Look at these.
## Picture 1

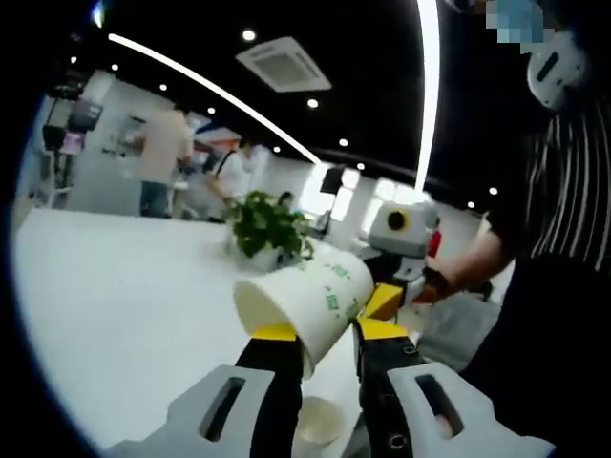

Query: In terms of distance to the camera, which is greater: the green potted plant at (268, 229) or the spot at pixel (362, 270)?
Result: The green potted plant at (268, 229) lies farther out.
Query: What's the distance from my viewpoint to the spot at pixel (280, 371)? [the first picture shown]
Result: Its depth is about 6.4 cm.
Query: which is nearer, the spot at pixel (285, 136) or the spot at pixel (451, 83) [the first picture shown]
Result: The spot at pixel (451, 83), I think.
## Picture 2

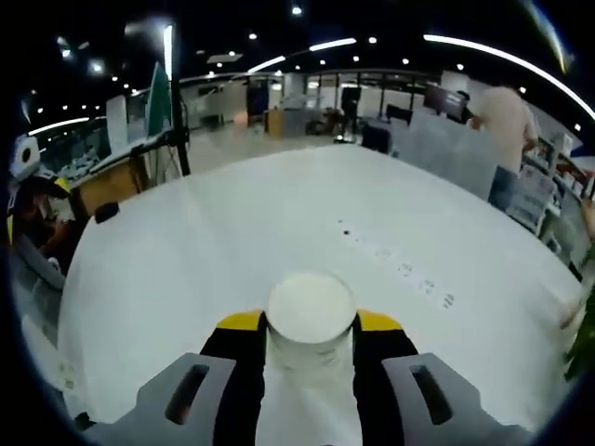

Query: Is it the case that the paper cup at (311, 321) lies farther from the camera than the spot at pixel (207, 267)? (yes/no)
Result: No.
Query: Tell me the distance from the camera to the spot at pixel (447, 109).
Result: The camera is 173.0 cm from the spot at pixel (447, 109).
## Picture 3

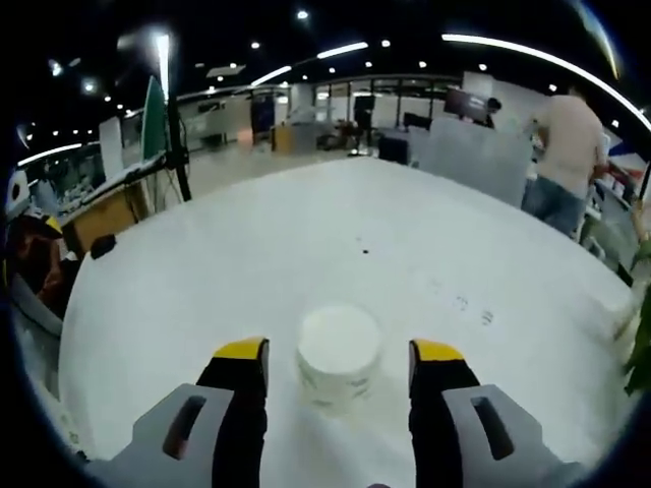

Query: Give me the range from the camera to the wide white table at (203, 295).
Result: Roughly 23.9 cm.
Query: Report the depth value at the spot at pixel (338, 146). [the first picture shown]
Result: Maybe 497.5 cm.
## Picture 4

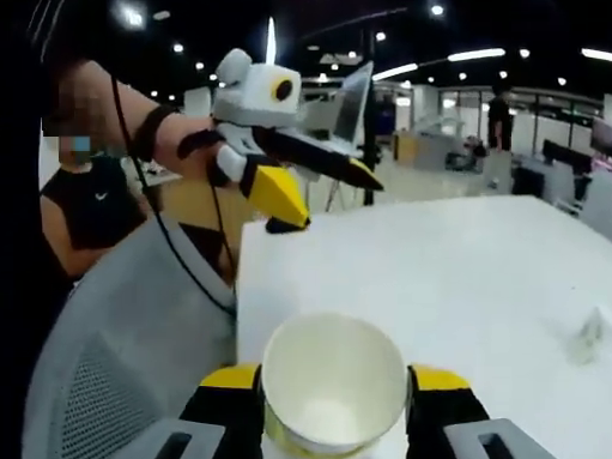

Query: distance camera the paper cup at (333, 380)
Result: The depth is 9.0 cm.
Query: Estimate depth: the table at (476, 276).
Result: The table at (476, 276) sits about 35.5 cm away.
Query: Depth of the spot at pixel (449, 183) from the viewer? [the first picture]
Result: 426.6 cm or so.
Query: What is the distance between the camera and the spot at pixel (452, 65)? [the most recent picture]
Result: It's roughly 405.8 cm from the lens.
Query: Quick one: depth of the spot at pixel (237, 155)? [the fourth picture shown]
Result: The camera is 17.7 cm from the spot at pixel (237, 155).
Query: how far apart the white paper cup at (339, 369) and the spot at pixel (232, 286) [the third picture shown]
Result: Just about 20.7 cm.
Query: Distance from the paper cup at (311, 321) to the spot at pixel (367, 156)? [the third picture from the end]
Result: ~80.3 cm
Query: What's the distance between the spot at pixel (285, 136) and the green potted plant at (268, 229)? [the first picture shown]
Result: approx 461.7 cm
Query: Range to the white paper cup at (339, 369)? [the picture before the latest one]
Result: Around 10.1 cm.
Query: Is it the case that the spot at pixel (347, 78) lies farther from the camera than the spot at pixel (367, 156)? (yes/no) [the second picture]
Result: Yes.
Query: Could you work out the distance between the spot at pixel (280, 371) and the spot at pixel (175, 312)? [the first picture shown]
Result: About 44.6 cm.
